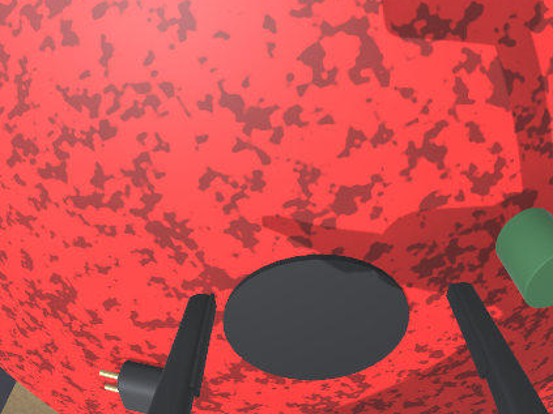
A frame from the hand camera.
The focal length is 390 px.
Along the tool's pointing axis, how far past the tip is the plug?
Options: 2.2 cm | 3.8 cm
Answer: 3.8 cm
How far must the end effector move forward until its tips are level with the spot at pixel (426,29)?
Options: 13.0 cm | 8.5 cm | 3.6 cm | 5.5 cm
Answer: 5.5 cm
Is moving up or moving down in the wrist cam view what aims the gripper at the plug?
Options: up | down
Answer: down
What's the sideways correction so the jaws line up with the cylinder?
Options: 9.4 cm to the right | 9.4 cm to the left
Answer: 9.4 cm to the right
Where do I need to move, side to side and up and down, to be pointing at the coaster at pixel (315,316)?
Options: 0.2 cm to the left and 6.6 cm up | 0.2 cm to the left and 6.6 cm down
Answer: 0.2 cm to the left and 6.6 cm down
